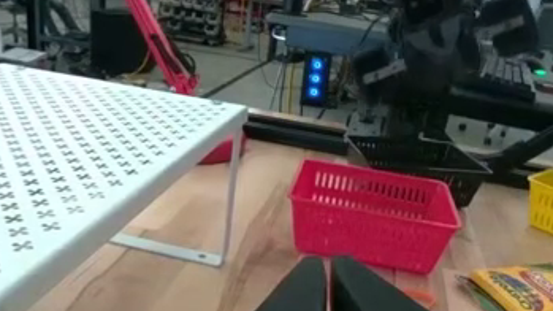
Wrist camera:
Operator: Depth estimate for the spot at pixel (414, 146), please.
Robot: About 28.7 inches from the camera.
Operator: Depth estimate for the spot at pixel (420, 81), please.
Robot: About 21.9 inches from the camera.
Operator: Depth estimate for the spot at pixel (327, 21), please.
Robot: About 48.3 inches from the camera.
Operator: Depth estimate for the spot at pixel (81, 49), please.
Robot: About 140.6 inches from the camera.
